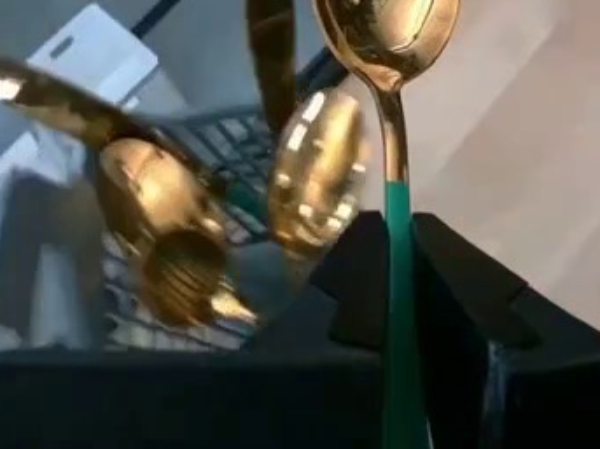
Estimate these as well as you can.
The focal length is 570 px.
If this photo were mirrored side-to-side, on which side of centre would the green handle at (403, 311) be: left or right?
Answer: left
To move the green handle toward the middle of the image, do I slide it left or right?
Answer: left
